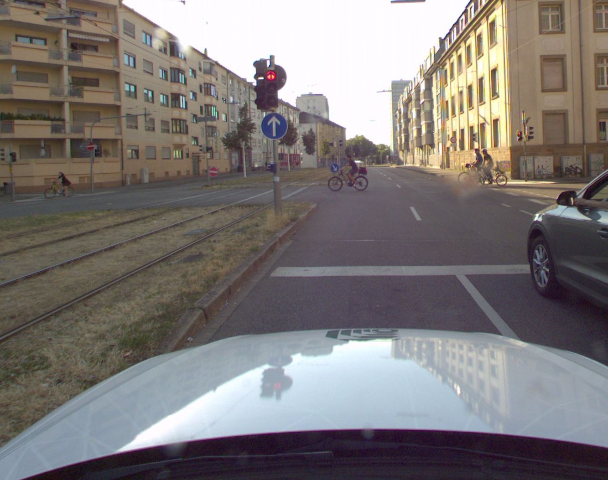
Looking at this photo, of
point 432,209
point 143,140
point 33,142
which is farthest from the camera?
point 143,140

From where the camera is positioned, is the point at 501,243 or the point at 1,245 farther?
the point at 1,245

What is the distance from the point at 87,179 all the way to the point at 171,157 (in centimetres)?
1319

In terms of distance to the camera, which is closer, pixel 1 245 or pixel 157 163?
pixel 1 245

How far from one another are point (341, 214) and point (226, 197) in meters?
8.36

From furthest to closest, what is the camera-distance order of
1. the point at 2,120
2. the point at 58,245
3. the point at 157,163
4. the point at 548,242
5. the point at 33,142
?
1. the point at 157,163
2. the point at 33,142
3. the point at 2,120
4. the point at 58,245
5. the point at 548,242

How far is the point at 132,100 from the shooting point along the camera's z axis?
40.9 metres

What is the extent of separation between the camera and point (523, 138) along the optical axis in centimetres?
2498

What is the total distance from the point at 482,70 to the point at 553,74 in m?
6.38

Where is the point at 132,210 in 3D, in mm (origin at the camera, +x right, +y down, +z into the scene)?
(-5427, -1021, 15093)

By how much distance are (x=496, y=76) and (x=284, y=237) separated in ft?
83.5

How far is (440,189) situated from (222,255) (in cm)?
1531

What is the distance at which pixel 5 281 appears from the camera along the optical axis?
20.4 ft

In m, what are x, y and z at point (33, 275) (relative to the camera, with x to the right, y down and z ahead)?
(-3.65, 0.41, 6.76)

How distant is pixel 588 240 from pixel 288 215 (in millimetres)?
7302

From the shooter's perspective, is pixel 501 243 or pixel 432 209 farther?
pixel 432 209

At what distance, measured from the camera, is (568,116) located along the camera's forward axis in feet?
80.3

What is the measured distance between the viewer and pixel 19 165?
3412cm

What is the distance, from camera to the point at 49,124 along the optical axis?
3420 cm

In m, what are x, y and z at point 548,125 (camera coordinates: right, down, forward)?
(15.11, -6.83, 24.97)

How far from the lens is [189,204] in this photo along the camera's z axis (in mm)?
16568

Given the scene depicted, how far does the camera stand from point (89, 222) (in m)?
12.6

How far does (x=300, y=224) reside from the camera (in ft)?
34.3
